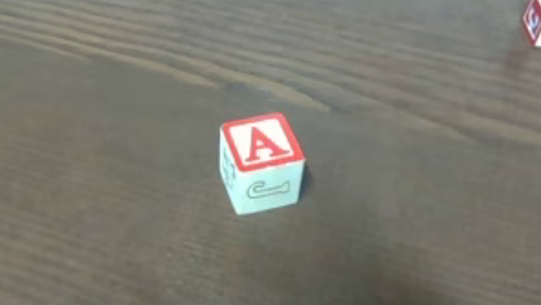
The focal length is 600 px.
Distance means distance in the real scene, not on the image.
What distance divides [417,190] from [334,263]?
0.195 feet

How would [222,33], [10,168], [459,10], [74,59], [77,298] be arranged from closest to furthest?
[77,298], [10,168], [74,59], [222,33], [459,10]

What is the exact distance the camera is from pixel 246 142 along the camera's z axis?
257mm

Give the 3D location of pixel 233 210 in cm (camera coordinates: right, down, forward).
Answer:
(-1.7, 2.6, 26.9)

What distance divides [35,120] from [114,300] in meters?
0.114

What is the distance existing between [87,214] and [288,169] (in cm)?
9.2

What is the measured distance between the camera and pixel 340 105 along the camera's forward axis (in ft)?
1.052

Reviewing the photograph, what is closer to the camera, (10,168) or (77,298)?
(77,298)

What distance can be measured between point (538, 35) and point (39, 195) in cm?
29.4

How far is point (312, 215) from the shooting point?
0.270 meters

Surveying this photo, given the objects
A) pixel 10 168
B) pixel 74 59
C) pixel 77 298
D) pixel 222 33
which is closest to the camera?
pixel 77 298

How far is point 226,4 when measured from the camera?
375mm

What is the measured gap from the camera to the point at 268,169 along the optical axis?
0.250 m

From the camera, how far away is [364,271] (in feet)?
0.831

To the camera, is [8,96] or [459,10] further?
[459,10]

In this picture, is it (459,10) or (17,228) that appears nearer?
(17,228)

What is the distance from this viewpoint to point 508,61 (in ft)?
1.171

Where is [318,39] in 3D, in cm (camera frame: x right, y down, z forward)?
(2.8, -6.7, 35.8)

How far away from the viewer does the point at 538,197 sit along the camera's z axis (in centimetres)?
28.8

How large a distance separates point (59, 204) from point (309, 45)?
17.2 centimetres

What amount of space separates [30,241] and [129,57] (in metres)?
0.127

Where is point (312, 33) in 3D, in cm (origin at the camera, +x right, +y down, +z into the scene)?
(2.5, -7.1, 36.0)

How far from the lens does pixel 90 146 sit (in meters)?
0.288
